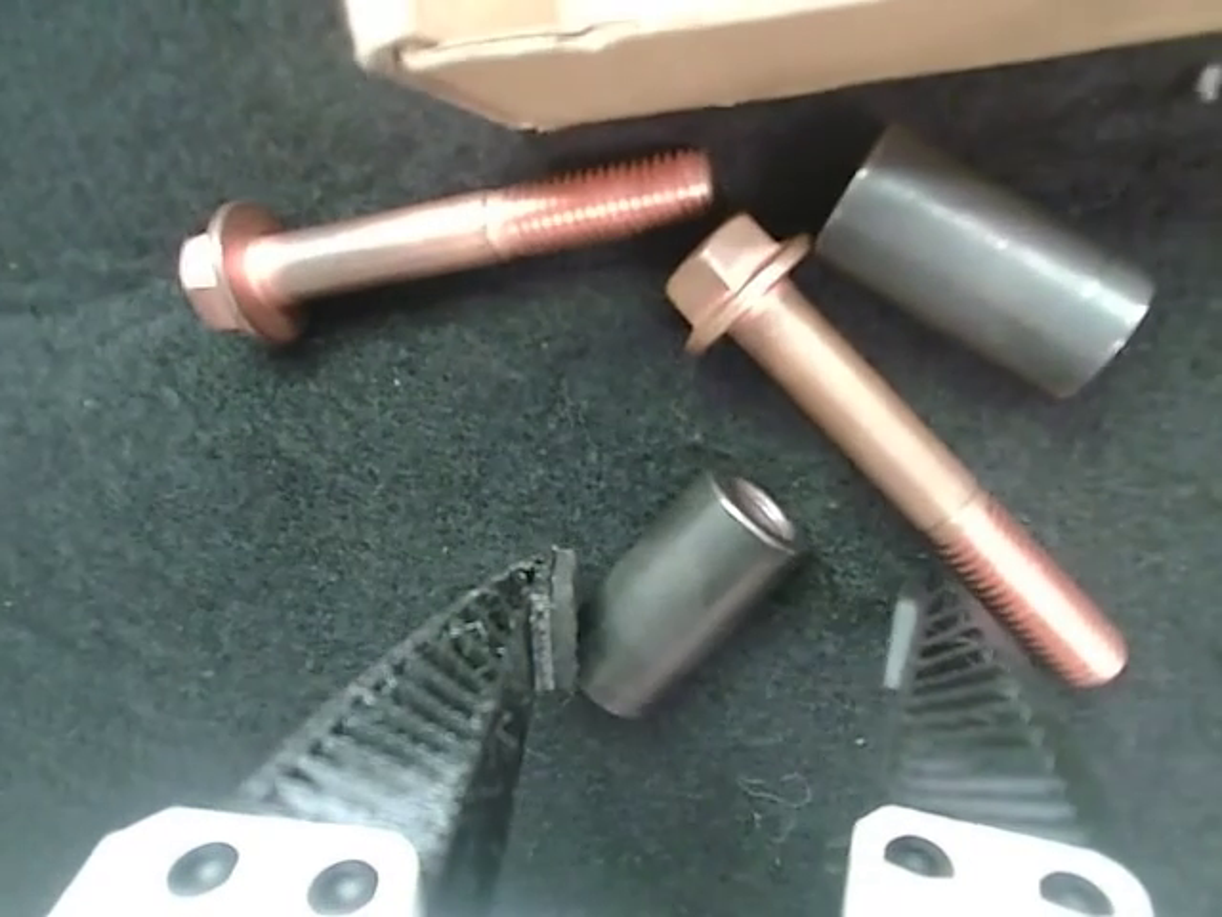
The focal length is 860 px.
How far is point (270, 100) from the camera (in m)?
0.146
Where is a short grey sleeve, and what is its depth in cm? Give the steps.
Position in the image: (690, 593)
Edges: (581, 687), (770, 498)
Size in pixels = √((770 - 581)² + (687 - 498)²) = 267 px
True size ≈ 4.0 cm
Depth = focal length × true size / size in pixels = 860 × 4.0 / 267 = 12.9 cm
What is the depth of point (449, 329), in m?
0.142
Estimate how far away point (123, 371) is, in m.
0.160
